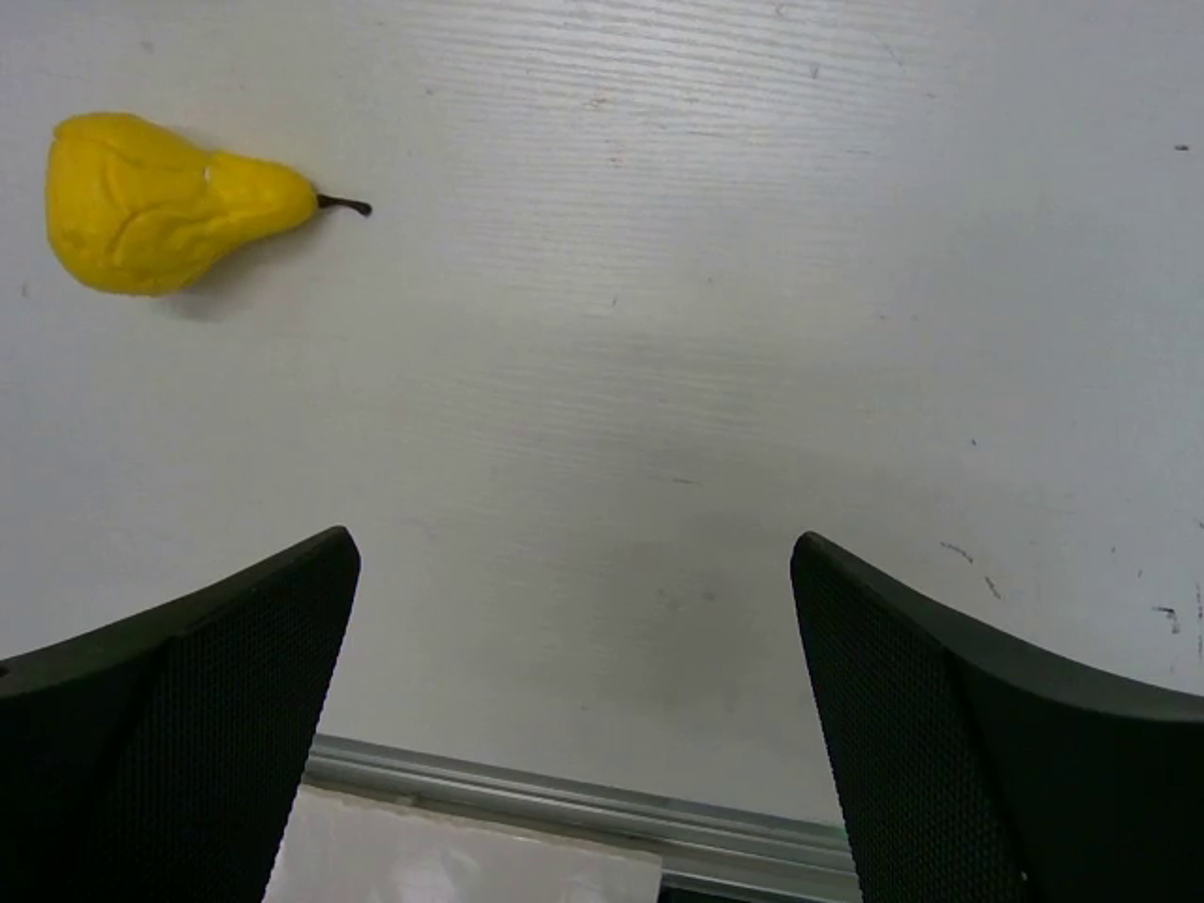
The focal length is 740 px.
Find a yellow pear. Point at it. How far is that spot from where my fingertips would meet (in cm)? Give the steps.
Where the fingertips would meet: pixel (571, 545), depth: about 14.9 cm
Yellow pear: pixel (162, 202), depth: about 25.1 cm
Ahead = object depth - fingertip depth = 25.1 - 14.9 = 10.2 cm
Right of the fingertips: about -14.5 cm
Down from the fingertips: about -10.6 cm
Distance = sqrt(ahead^2 + right^2 + down^2) = sqrt(10.2^2 + (-14.5)^2 + (-10.6)^2) = 20.7 cm
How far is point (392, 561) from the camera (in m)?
0.33
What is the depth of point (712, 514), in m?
0.30
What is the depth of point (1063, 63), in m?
0.24
